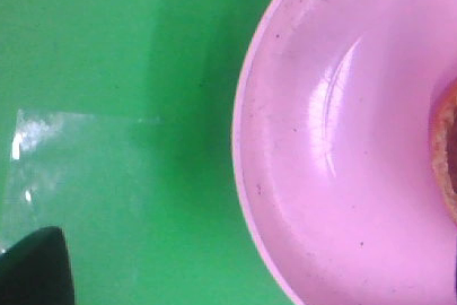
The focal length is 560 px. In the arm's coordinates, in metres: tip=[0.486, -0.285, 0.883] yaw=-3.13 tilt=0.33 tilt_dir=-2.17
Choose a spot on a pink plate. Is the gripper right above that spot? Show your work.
Pink plate: pixel (345, 144)
Spot straight below the gripper: (193, 158)
Gap right in the image ~ 0.065 m
Gap up in the image ~ 0.005 m
Image right, in the arm's axes = (cos(yaw), sin(yaw)) = (cos(-3.13), sin(-3.13)) = (-1.000, -0.012)
Image up, in the arm's axes = (-sin(yaw), cos(yaw)) = (0.012, -1.000)
Move = gap right * image right + gap up * image up = 0.065 * (-1.000, -0.012) + 0.005 * (0.012, -1.000) = (-0.065, -0.006) m
New position = tip + move = (0.486, -0.285) + (-0.065, -0.006) = (0.421, -0.291) m
Distance to move = sqrt((-0.065)**2 + (-0.006)**2) = 0.065 m
Lined up (within 0.02 m)? 0.065 >= 0.02, so no
